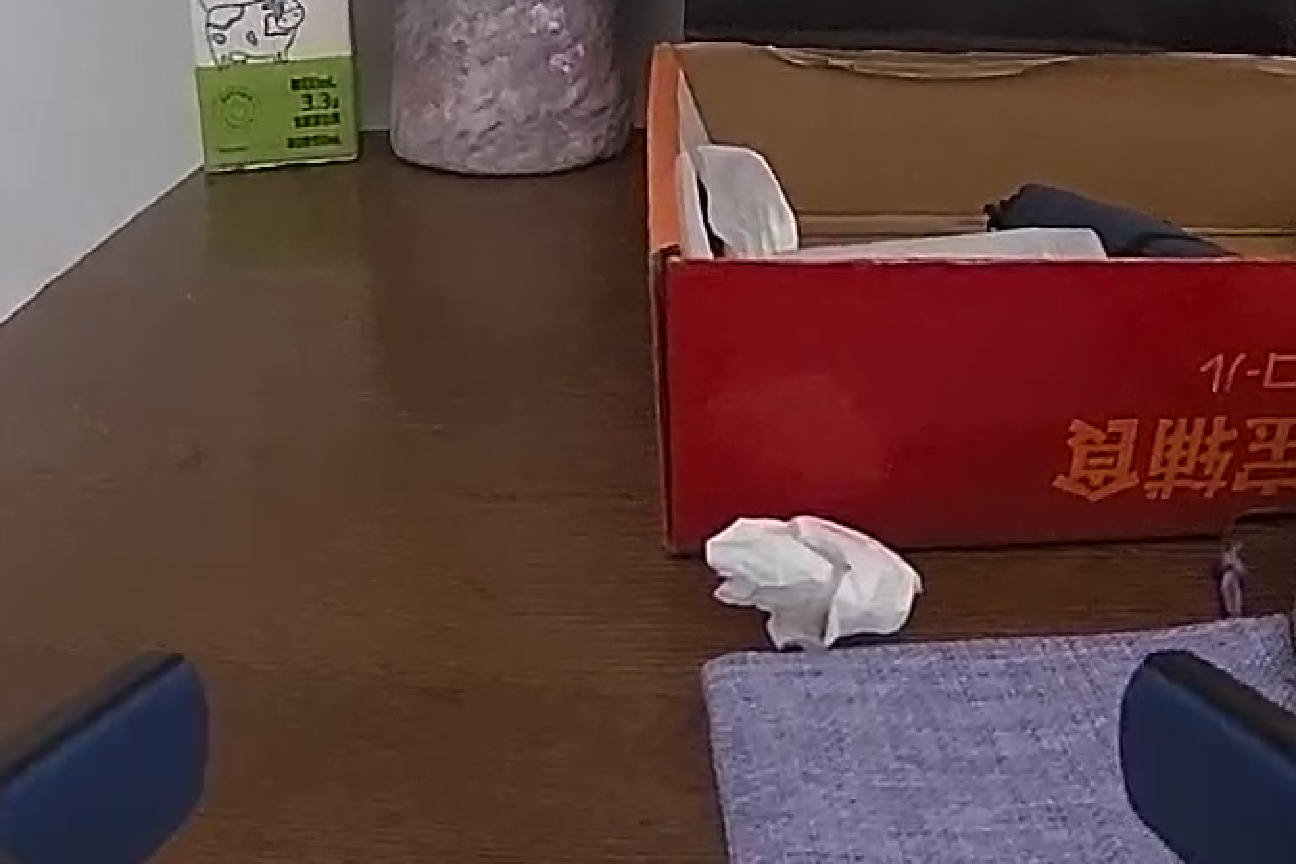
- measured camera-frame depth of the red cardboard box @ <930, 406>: 30.0cm
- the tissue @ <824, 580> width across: 2.6cm
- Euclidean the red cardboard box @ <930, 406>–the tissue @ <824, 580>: 5.0cm
